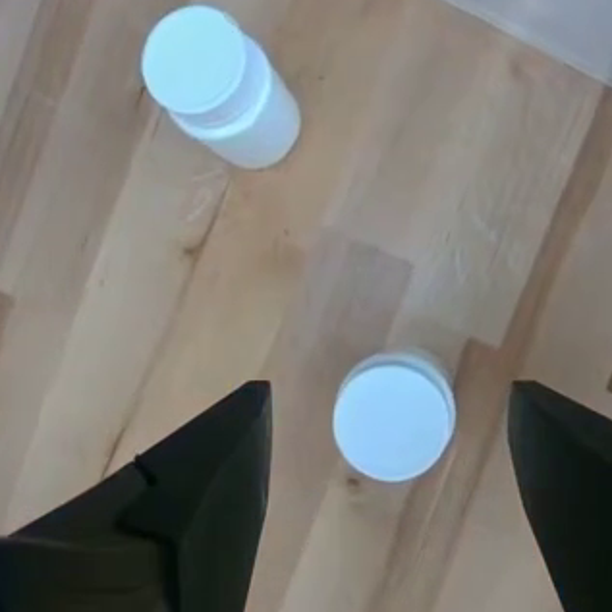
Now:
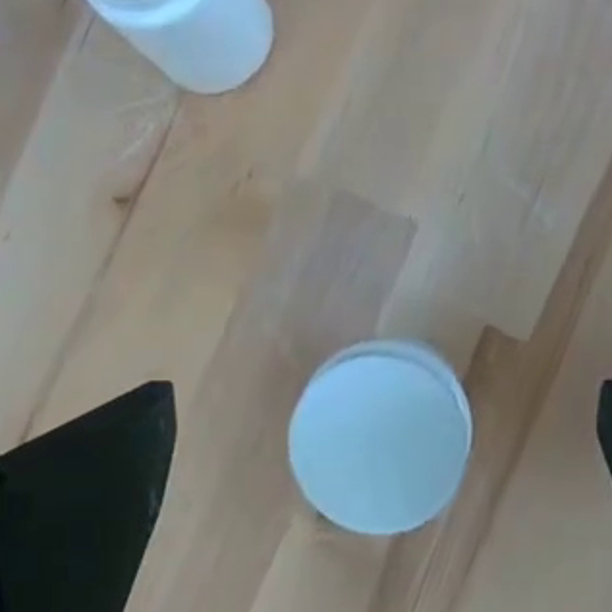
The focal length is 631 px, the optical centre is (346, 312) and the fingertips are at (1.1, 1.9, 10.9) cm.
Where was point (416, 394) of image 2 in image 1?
[416, 393]
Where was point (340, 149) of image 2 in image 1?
[354, 209]
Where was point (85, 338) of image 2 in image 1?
[167, 356]
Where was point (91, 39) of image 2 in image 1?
[161, 129]
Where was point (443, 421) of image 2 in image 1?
[434, 411]
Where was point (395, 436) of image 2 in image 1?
[405, 419]
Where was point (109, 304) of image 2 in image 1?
[183, 330]
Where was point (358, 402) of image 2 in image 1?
[380, 399]
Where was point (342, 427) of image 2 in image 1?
[370, 415]
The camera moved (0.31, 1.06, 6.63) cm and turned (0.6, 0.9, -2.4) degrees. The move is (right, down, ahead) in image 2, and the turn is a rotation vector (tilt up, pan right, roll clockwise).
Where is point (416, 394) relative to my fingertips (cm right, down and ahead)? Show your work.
In image 1: (416, 393)
Lens distortion: small
With the camera's turn undone = (416, 393) rotated by (-0.6, -0.9, 2.4) degrees = (402, 402)
Shift in x = 402 - 416 = -14 px
Pixels from centre = 402 - 346 = 56 px
Depth = (focal length * move right - pixels from centre * move ahead) / shift = (631 * 0.31 - 56 * 6.63) / (-14) = (195.61 - 371.28) / (-14) = -175.67 / (-14) = 12.5 cm
Right of the camera = (x - centre x) * depth / focal length = (416 - 346) * 12.5 / 631 = 1.4 cm
Down from the camera = (y - centre y) * depth / focal length = (394 - 312) * 12.5 / 631 = 1.6 cm
From the fingertips = (right, down, depth) - fingertips = (1.4, 1.6, 12.5) - (1.1, 1.9, 10.9) = (0.3, -0.3, 1.6) cm
Between the fingers? no
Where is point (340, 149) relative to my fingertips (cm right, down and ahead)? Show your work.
In image 1: (354, 209)
Lens distortion: small
With the camera's turn undone = (354, 209) rotated by (-0.6, -0.9, 2.4) degrees = (348, 216)
Shift in y = 216 - 149 = 67 px
Pixels from centre = 216 - 312 = -96 px
Depth = (focal length * move down - pixels from centre * move ahead) / shift = (631 * 1.06 - (-96) * 6.63) / 67 = (668.86 - (-636.48)) / 67 = 1305.34 / 67 = 19.5 cm
Right of the camera = (x - centre x) * depth / focal length = (340 - 346) * 19.5 / 631 = -0.2 cm
Down from the camera = (y - centre y) * depth / focal length = (149 - 312) * 19.5 / 631 = -5.0 cm
From the fingertips = (right, down, depth) - fingertips = (-0.2, -5.0, 19.5) - (1.1, 1.9, 10.9) = (-1.3, -6.9, 8.6) cm
Between the fingers? no
